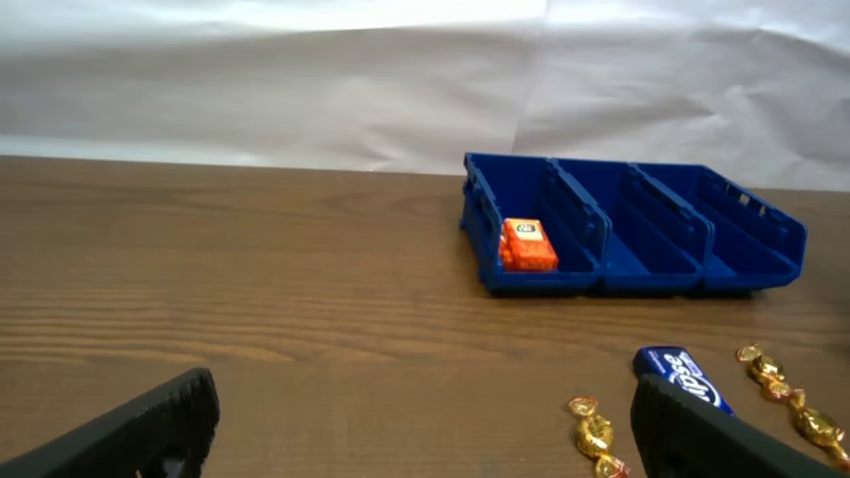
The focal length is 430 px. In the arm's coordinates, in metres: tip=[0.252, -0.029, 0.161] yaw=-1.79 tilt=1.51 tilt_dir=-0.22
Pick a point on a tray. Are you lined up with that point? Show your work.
Tray: pixel (638, 259)
Spot straight below the gripper: below the picture
Error right in the picture ~ 0.234 m
Error up in the picture ~ 0.340 m
Picture right, in the arm's axes = (cos(yaw), sin(yaw)) = (cos(-1.79), sin(-1.79)) = (-0.217, -0.976)
Picture up, in the arm's axes = (-sin(yaw), cos(yaw)) = (0.976, -0.217)
Move = error right * picture right + error up * picture up = 0.234 * (-0.217, -0.976) + 0.340 * (0.976, -0.217) = (0.281, -0.302) m
Target = tip + move = (0.252, -0.029) + (0.281, -0.302) = (0.533, -0.331) m
Distance to move = sqrt(0.281**2 + (-0.302)**2) = 0.413 m
Lined up (within 0.02 m)? 0.413 >= 0.02, so no
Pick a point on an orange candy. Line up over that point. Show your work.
Orange candy: pixel (527, 246)
Spot straight below the gripper: below the picture
Error right in the picture ~ 0.094 m
Error up in the picture ~ 0.276 m
Picture right, in the arm's axes = (cos(yaw), sin(yaw)) = (cos(-1.79), sin(-1.79)) = (-0.217, -0.976)
Picture up, in the arm's axes = (-sin(yaw), cos(yaw)) = (0.976, -0.217)
Move = error right * picture right + error up * picture up = 0.094 * (-0.217, -0.976) + 0.276 * (0.976, -0.217) = (0.249, -0.152) m
Target = tip + move = (0.252, -0.029) + (0.249, -0.152) = (0.501, -0.181) m
Distance to move = sqrt(0.249**2 + (-0.152)**2) = 0.292 m
Already lined up (within 0.02 m)? 0.292 >= 0.02, so no
